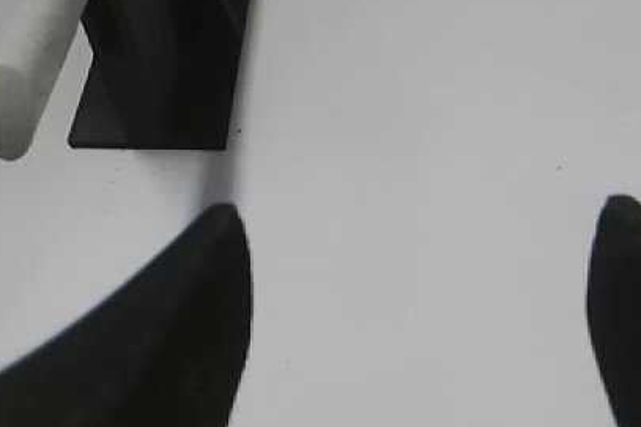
the handle at pixel (18, 76) lateral displacement from the fingertips (cm; positive means right) = -12
side shift to align with the black stand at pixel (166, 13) (cm; positive means right) = -13
